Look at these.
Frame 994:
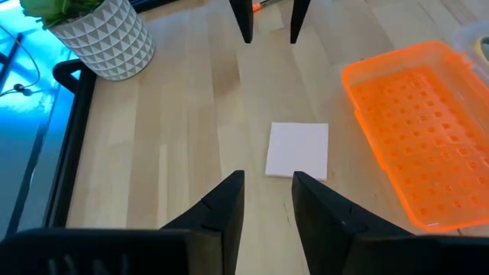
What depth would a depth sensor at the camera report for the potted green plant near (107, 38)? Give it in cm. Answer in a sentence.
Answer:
In this image, the depth of the potted green plant near (107, 38) is roughly 39.4 centimeters.
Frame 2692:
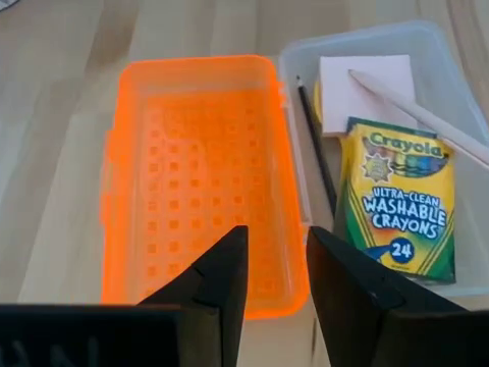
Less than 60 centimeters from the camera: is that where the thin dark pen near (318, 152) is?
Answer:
Yes
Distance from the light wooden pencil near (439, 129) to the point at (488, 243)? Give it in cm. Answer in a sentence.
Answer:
Measured point to point, the point at (488, 243) and the light wooden pencil near (439, 129) are 8.9 centimeters apart.
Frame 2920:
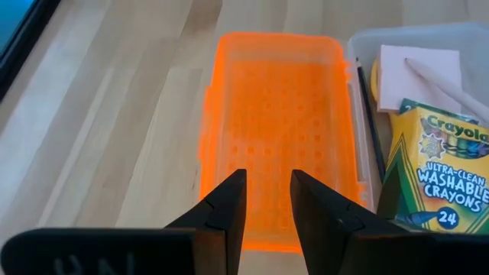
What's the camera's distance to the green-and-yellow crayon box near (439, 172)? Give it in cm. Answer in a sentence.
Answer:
Relative to the camera, the green-and-yellow crayon box near (439, 172) sits at a depth of 19.3 centimeters.
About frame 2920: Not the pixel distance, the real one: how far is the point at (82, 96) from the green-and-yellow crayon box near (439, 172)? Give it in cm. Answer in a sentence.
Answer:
The point at (82, 96) and the green-and-yellow crayon box near (439, 172) sit about 40.4 centimeters from each other.
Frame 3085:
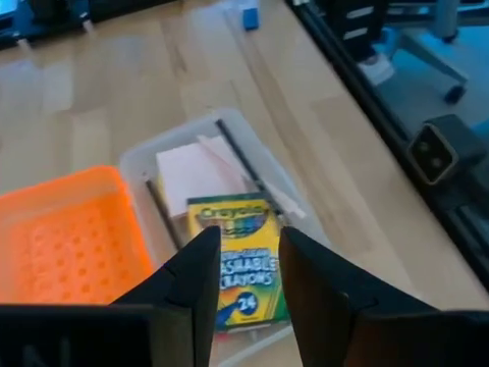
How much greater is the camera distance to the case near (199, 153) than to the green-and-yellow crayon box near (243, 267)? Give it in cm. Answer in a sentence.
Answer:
The camera's distance to the case near (199, 153) is greater than its distance to the green-and-yellow crayon box near (243, 267) by 8.2 centimeters.
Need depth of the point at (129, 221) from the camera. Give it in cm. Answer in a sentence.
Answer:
The point at (129, 221) is at a depth of 31.4 centimeters.
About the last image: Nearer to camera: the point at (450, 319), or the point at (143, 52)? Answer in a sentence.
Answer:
Between the point at (143, 52) and the point at (450, 319), the nearer to the camera turns out to be the point at (450, 319).
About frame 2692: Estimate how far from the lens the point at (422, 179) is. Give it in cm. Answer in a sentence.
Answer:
The depth at the point at (422, 179) is 21.8 centimeters.
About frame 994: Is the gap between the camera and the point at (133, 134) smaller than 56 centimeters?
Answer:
Yes
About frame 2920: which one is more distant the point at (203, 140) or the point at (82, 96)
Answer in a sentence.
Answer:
Between the point at (203, 140) and the point at (82, 96), the one lying at greater depth is the point at (82, 96).
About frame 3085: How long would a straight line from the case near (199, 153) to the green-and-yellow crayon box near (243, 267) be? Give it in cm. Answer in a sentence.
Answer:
The Euclidean distance from the case near (199, 153) to the green-and-yellow crayon box near (243, 267) measures 13.2 centimeters.
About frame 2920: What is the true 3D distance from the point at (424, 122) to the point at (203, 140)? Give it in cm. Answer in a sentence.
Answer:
The real-world distance between the point at (424, 122) and the point at (203, 140) is approximately 19.2 centimeters.
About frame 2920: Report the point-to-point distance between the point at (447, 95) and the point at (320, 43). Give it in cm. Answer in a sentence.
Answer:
A string stretched from the point at (447, 95) to the point at (320, 43) would measure 13.2 centimeters.
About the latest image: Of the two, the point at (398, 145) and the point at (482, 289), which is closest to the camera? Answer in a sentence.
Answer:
Of the two, the point at (398, 145) and the point at (482, 289), the one nearest the camera is the point at (482, 289).
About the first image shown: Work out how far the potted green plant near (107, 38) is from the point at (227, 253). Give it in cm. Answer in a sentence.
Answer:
A string stretched from the potted green plant near (107, 38) to the point at (227, 253) would measure 43.9 centimeters.
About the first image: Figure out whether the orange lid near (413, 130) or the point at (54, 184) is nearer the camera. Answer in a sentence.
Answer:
Between the point at (54, 184) and the orange lid near (413, 130), the one that comes first in depth is the orange lid near (413, 130).
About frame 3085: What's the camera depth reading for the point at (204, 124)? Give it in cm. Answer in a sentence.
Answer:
The point at (204, 124) is at a depth of 33.8 centimeters.
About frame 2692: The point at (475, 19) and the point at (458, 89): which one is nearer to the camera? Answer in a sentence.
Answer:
Checking the point at (475, 19) against the point at (458, 89), the one with less depth is the point at (458, 89).
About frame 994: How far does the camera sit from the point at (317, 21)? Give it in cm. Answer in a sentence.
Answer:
The depth of the point at (317, 21) is 42.4 centimeters.
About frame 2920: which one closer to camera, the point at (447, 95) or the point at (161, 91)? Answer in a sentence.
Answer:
Of the point at (447, 95) and the point at (161, 91), nearest the camera position is the point at (447, 95).
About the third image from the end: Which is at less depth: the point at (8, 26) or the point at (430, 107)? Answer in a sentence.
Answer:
Of the point at (8, 26) and the point at (430, 107), the lower depth value goes to the point at (430, 107).
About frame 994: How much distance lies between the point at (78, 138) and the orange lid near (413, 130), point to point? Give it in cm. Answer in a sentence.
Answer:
Measured in 3D, the distance from the point at (78, 138) to the orange lid near (413, 130) is 49.9 centimeters.
